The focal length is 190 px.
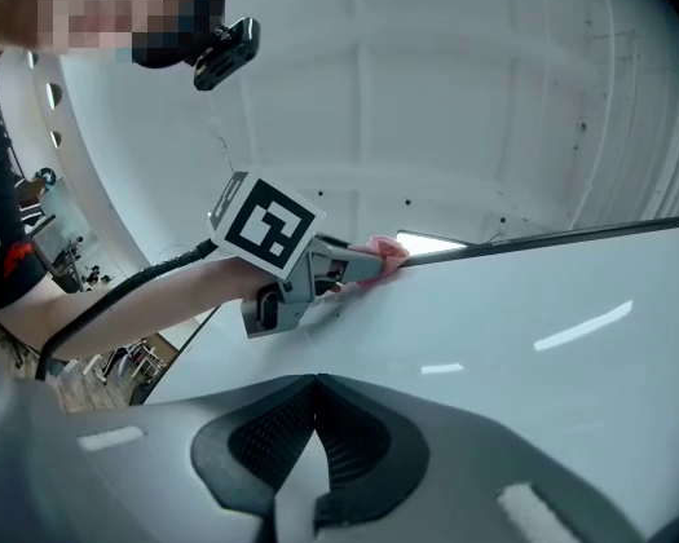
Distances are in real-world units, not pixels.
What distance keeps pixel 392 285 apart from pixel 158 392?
50.1cm

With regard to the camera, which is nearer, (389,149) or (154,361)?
(389,149)

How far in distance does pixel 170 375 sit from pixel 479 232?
2680 millimetres

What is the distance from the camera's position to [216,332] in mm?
357

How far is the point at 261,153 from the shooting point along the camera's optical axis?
2238mm

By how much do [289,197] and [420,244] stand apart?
146.7 centimetres

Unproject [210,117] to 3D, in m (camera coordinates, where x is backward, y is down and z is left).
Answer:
(-1.968, -2.194, 1.726)

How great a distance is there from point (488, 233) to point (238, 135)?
3.34 metres

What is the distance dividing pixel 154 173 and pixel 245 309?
11.352 feet

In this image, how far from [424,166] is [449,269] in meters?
2.07

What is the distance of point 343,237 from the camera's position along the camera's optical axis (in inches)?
104.62

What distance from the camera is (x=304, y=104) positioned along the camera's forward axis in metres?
1.75

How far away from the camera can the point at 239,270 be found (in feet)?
0.62

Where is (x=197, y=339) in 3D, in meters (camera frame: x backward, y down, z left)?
(-0.370, 0.158, 0.329)

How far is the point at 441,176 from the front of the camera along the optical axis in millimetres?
1833

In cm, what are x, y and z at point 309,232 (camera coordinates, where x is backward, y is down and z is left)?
(-15.9, -3.3, 2.4)

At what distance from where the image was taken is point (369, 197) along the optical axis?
2.21 meters

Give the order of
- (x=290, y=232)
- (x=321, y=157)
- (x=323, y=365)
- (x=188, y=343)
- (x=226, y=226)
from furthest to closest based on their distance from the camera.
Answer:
(x=321, y=157), (x=188, y=343), (x=323, y=365), (x=290, y=232), (x=226, y=226)

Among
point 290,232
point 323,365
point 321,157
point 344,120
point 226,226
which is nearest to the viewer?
point 226,226

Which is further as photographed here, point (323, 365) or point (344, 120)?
point (344, 120)

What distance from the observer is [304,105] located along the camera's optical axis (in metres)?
1.76

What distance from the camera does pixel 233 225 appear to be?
0.436 feet

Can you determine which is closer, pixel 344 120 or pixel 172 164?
pixel 344 120
